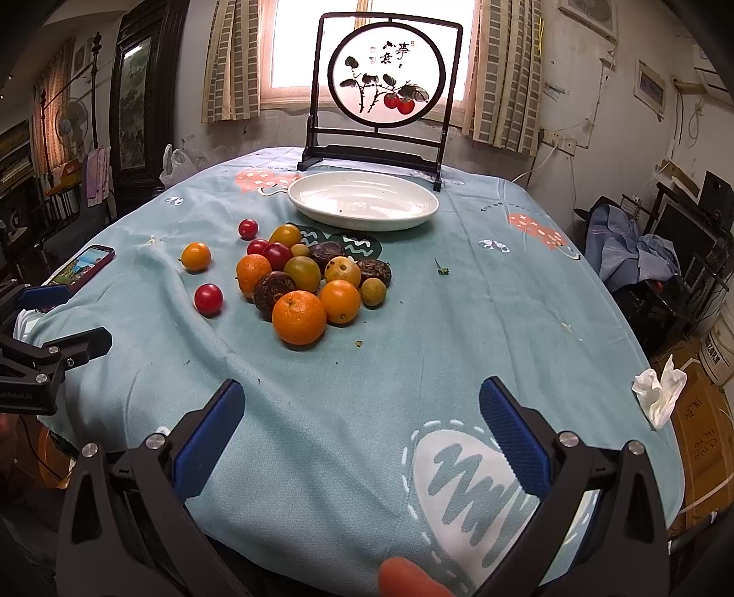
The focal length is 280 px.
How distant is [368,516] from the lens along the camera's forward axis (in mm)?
121

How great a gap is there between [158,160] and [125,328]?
1.570 meters

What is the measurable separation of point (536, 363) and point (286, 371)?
0.227 metres

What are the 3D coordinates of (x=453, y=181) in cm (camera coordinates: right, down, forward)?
(24.6, -32.4, 69.8)

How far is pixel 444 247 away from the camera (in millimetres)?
392

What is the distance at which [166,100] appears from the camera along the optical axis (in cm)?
102.1

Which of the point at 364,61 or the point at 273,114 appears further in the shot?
the point at 273,114

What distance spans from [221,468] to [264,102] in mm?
1553

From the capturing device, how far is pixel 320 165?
69.0cm

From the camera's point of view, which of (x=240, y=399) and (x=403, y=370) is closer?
(x=240, y=399)

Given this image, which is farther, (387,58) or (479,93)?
(479,93)

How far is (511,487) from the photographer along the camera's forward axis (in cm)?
13.7

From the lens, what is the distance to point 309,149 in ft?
2.167

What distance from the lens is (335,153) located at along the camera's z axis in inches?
26.50

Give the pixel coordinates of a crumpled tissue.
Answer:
(661,395)

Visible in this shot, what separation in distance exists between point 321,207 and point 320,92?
1067mm

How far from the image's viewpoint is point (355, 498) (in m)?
0.128

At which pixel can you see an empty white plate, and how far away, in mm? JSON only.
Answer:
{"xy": [362, 201], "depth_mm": 490}

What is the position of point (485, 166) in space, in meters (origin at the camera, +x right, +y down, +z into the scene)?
(0.573, -0.627, 1.132)
